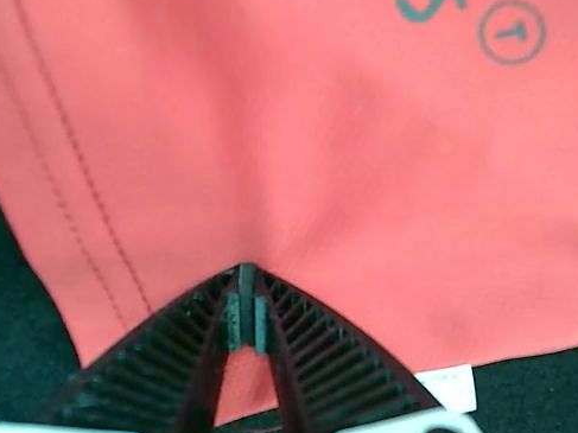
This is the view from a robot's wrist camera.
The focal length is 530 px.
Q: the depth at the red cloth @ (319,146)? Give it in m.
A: roughly 0.130m
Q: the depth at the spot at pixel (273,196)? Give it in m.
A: roughly 0.131m
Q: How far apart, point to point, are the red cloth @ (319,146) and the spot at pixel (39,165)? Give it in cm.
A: roughly 6.5cm
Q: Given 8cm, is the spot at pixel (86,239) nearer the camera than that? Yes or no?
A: no
